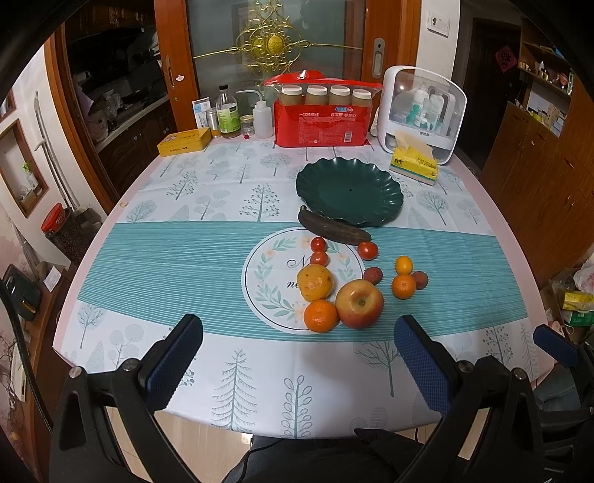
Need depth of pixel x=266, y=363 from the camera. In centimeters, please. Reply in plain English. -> Pixel x=266, y=363 appears at a camera distance of 28.5 centimeters.
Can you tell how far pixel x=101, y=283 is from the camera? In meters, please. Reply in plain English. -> In this image, the depth of pixel x=101, y=283 is roughly 0.355 meters.
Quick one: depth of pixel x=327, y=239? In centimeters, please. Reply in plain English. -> The distance from the camera to pixel x=327, y=239 is 41.8 centimeters.
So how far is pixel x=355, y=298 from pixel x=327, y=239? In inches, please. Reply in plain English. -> In the real scene, pixel x=355, y=298 and pixel x=327, y=239 are separated by 6.1 inches, point to point.
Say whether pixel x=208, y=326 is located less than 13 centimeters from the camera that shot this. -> No
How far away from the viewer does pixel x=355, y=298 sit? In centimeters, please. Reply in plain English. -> From the viewpoint of this photo, pixel x=355, y=298 is 28.8 centimeters away.
